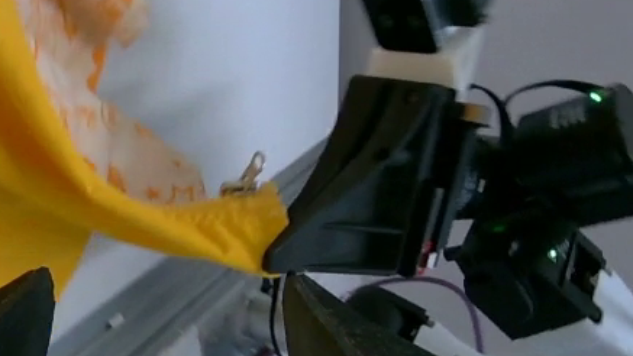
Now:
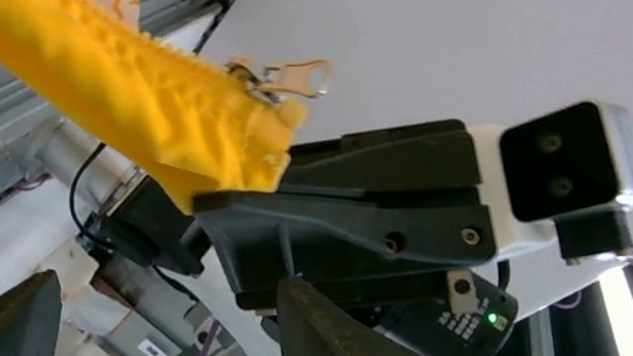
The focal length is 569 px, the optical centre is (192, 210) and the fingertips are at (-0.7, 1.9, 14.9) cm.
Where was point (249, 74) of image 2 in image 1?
[234, 188]
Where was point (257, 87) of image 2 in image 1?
[242, 190]
